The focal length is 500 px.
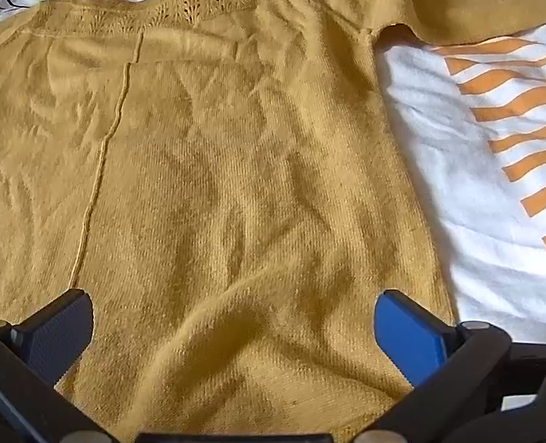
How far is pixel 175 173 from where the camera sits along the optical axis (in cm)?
25.5

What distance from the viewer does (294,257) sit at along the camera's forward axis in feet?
0.694

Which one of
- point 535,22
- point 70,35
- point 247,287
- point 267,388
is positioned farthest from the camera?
point 70,35

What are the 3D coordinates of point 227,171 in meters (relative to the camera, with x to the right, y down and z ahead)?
(-0.023, -0.025, 0.252)

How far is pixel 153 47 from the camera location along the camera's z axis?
0.356 meters

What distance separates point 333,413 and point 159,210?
130mm

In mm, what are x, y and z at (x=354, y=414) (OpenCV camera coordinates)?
(29, 67, 163)

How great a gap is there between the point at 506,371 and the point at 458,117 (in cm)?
20.9

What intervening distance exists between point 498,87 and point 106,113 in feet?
0.823

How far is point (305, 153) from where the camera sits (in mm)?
255

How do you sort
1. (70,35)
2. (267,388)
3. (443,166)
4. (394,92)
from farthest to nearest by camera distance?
(70,35)
(394,92)
(443,166)
(267,388)

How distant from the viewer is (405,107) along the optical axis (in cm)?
27.2

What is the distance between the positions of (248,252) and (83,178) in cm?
11.2

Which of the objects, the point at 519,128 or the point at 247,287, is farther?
the point at 519,128

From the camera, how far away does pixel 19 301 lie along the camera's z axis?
0.698 ft

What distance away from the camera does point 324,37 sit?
1.067 feet

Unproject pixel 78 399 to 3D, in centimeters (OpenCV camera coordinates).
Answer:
(-7.5, 7.1, 17.6)

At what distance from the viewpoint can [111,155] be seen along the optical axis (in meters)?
0.272

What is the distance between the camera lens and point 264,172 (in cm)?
24.9

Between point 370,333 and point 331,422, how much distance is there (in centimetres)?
3.9

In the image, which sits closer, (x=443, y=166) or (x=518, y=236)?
(x=518, y=236)

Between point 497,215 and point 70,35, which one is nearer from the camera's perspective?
point 497,215

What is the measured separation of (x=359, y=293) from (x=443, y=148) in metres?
0.099
